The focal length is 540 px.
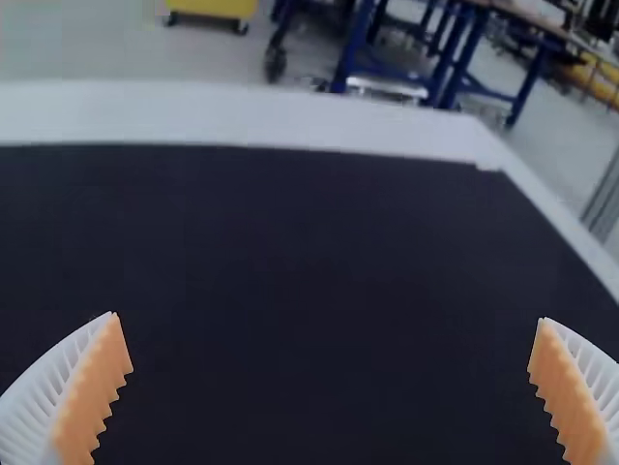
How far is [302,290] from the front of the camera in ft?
1.951

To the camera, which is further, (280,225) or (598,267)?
(598,267)

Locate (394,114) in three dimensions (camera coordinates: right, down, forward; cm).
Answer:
(13.5, -28.3, 115.7)

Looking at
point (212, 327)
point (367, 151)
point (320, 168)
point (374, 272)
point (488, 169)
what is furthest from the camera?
point (488, 169)

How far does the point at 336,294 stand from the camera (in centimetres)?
60.6

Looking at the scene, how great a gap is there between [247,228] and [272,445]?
0.301 m

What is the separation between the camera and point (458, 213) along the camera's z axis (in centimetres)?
86.1

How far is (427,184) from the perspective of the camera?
2.983 ft

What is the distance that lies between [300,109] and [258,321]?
0.583 metres

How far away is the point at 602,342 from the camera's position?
693mm

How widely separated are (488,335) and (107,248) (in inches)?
18.21

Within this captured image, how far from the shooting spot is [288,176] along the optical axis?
2.567 ft

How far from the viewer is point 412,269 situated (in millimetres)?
693

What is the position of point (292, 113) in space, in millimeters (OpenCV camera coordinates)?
(-78, -242, 986)

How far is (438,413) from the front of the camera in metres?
0.506

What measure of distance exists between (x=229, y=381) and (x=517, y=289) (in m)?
0.456

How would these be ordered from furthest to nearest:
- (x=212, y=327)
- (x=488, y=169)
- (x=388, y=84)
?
(x=388, y=84)
(x=488, y=169)
(x=212, y=327)

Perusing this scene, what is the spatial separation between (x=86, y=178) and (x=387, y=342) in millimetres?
430

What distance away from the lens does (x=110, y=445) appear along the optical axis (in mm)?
370

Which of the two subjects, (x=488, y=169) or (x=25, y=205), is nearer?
(x=25, y=205)

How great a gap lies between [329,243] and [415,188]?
26.1cm

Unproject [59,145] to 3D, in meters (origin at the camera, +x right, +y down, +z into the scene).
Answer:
(-0.396, -0.139, 0.665)

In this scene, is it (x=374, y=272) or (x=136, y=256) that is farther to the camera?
(x=374, y=272)
